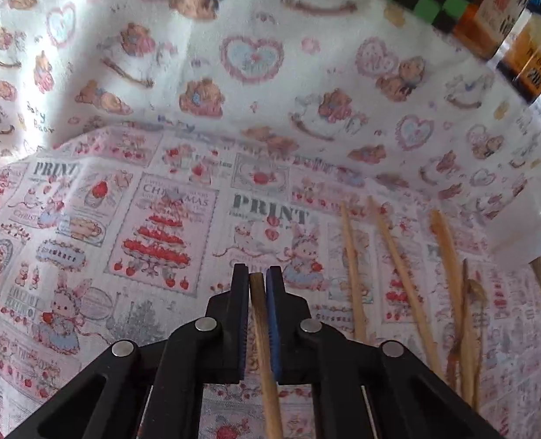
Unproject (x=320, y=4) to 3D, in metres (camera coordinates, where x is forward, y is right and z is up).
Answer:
(0.105, 0.028, 0.112)

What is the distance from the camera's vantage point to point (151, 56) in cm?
12.9

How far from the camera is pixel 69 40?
105 millimetres

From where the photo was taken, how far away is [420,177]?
22.4 centimetres

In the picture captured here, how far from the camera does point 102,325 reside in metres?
0.112

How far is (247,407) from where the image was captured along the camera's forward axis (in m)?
0.114

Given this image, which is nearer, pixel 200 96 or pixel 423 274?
pixel 200 96

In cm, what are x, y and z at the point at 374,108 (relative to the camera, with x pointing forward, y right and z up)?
(16.1, 7.2, 7.4)

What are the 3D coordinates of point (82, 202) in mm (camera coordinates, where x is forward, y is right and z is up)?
(140, -119, 9)

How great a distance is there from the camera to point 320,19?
4.44 inches

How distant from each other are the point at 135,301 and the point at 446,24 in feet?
0.731

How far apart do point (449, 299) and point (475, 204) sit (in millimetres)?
151

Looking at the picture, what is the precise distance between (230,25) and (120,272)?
149 mm

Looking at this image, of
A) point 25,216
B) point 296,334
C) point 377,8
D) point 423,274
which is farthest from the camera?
point 423,274

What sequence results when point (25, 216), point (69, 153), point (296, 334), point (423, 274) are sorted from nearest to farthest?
point (296, 334), point (25, 216), point (69, 153), point (423, 274)

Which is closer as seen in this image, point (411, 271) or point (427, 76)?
point (427, 76)

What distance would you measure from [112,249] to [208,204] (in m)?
0.067

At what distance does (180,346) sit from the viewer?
2.59 inches

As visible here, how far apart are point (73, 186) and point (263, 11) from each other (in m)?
0.161

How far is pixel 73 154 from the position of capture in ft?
0.530

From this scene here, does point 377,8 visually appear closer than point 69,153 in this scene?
Yes

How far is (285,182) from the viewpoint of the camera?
199 mm
